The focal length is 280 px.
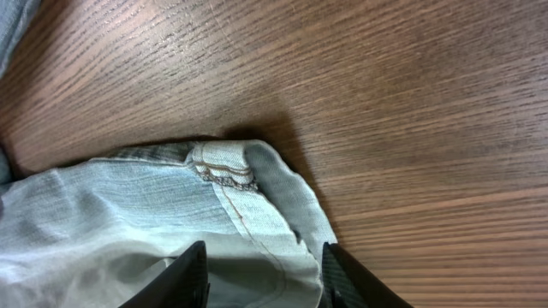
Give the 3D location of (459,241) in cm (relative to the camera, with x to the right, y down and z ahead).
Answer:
(9.4, 4.4, 13.7)

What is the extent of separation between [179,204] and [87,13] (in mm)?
102

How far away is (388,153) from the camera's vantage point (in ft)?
0.39

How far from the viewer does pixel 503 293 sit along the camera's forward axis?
0.15 metres

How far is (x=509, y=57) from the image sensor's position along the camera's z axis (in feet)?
0.29

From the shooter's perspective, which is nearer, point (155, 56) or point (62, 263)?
point (155, 56)

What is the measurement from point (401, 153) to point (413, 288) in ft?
0.33

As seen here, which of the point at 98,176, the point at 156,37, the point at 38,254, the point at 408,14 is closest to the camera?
the point at 408,14

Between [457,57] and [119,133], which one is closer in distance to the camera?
[457,57]

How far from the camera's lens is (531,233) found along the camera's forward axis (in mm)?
124

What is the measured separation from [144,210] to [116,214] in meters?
0.03

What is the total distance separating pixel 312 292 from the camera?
17.2 cm

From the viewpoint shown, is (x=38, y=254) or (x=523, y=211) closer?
(x=523, y=211)

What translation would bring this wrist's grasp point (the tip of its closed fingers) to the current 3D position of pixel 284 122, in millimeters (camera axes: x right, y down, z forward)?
(6, -48, 30)

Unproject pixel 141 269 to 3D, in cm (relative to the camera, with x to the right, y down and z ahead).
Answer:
(-10.2, 9.2, 21.6)

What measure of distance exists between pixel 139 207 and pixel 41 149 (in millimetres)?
84

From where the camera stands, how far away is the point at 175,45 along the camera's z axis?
0.12 m

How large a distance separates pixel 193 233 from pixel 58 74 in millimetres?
115

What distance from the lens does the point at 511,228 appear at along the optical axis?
4.92 inches

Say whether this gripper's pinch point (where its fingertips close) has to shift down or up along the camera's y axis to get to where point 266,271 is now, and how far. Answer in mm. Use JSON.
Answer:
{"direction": "down", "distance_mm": 41}

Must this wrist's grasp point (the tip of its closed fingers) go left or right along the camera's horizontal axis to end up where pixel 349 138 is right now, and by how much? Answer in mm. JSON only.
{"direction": "right", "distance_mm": 34}

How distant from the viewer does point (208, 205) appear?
0.506 feet

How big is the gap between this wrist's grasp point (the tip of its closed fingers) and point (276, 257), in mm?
79

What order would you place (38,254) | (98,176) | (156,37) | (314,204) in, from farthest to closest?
(38,254), (98,176), (314,204), (156,37)

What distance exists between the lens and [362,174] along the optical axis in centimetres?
13.0

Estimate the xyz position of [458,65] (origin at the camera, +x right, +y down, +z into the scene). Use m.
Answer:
(0.064, -0.030, 0.094)

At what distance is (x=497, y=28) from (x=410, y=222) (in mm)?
90
